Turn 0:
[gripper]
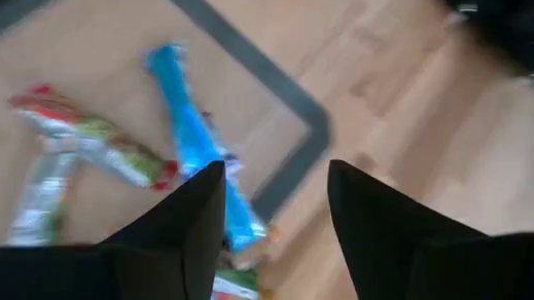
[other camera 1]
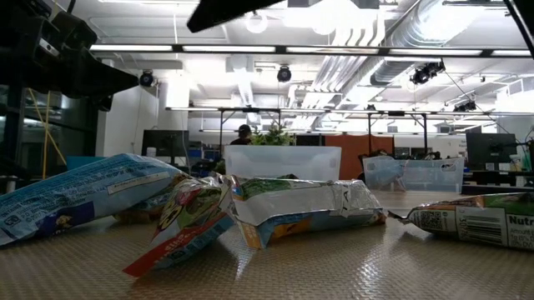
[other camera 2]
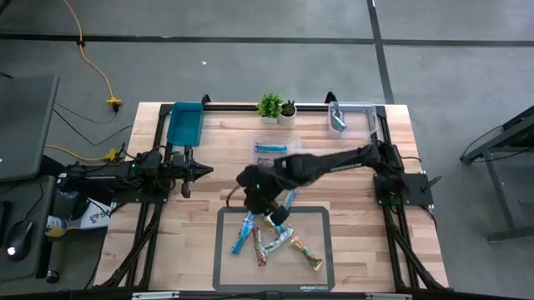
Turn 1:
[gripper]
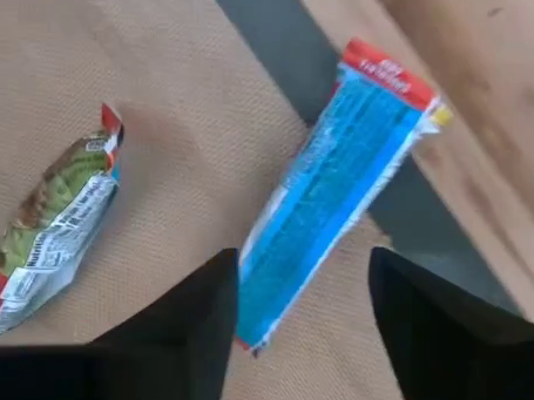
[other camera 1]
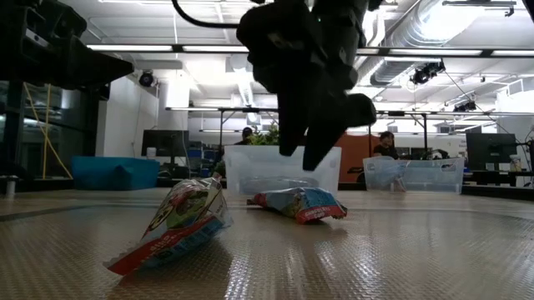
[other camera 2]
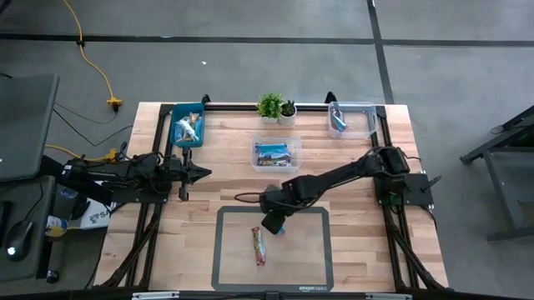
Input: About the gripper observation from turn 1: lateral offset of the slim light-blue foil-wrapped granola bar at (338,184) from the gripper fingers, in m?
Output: Right by 0.013 meters
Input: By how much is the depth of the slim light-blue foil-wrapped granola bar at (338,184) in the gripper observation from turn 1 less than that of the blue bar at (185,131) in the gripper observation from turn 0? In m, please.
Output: 0.119 meters
